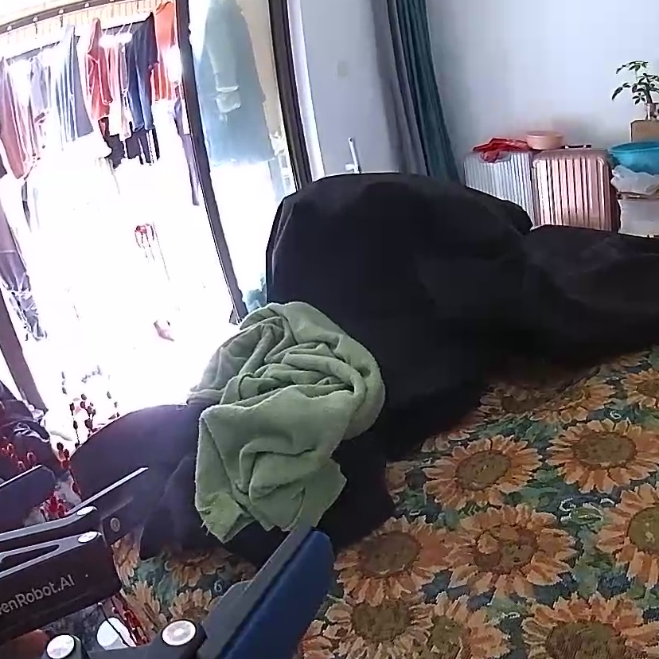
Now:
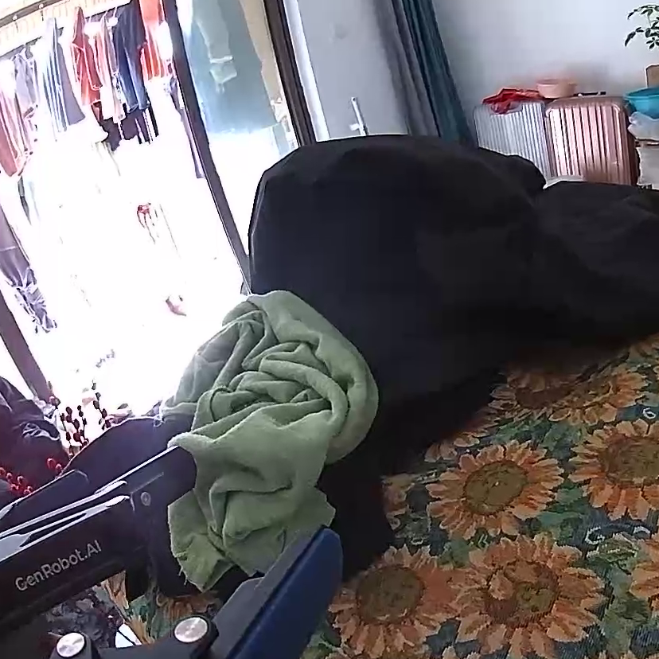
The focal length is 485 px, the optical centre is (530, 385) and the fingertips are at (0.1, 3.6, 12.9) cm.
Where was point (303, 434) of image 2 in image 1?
[330, 404]
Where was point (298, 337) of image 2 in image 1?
[318, 338]
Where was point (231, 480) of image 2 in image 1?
[262, 442]
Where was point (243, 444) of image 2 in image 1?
[277, 410]
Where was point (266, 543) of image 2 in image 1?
[287, 498]
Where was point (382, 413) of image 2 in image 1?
[386, 408]
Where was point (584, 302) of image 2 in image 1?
[562, 324]
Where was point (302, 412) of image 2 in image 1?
[327, 390]
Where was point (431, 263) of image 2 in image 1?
[431, 286]
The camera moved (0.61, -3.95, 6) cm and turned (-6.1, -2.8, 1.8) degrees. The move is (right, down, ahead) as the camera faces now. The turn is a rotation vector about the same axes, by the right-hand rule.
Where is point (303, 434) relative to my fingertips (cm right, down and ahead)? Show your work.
Same point in image 1: (330, 404)
Lens distortion: significant, but it mostly cancels in the depth
Without the rotation = (330, 404) rotated by (6.1, 2.8, -1.8) degrees = (357, 358)
Shift in y = 358 - 434 = -76 px
Pixels from centre = 358 - 385 = -27 px
Depth = (focal length * move down - pixels from centre * move ahead) / shift = (485 * (-3.95) - (-27) * 6) / (-76) = (-1915.75 - (-162)) / (-76) = -1753.75 / (-76) = 23.1 cm
Right of the camera ≈ -11.7 cm
Down from the camera ≈ 2.5 cm
From the fingertips = (right, down, depth) - fingertips = (-11.7, 2.5, 23.1) - (0.1, 3.6, 12.9) = (-11.8, -1.1, 10.2) cm
Between the fingers? no
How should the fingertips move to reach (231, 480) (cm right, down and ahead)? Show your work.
Same point in image 1: (262, 442)
Lens distortion: too large to triangulate
Depth ≈ 22.5 cm
Right of the camera ≈ -16.4 cm
Down from the camera ≈ 5.2 cm
From the fingertips = (right, down, depth) - fingertips = (-16.4, 5.2, 22.5) - (0.1, 3.6, 12.9) = (-16.5, 1.6, 9.6) cm
Between the fingers? no
